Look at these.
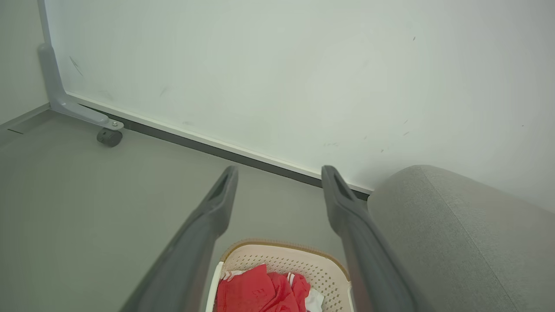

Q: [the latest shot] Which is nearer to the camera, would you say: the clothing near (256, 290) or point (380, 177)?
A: the clothing near (256, 290)
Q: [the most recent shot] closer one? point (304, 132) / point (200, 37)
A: point (200, 37)
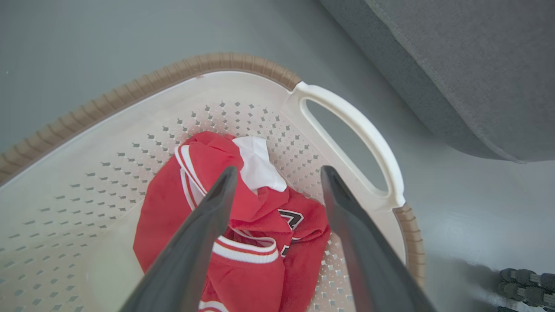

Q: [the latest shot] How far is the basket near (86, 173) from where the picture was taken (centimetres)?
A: 14.7 centimetres
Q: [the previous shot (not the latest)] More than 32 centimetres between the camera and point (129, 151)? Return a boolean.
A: true
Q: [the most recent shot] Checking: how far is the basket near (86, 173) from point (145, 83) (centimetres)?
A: 8.4 centimetres
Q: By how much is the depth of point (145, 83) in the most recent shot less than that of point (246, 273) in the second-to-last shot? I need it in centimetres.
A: 32.4 centimetres
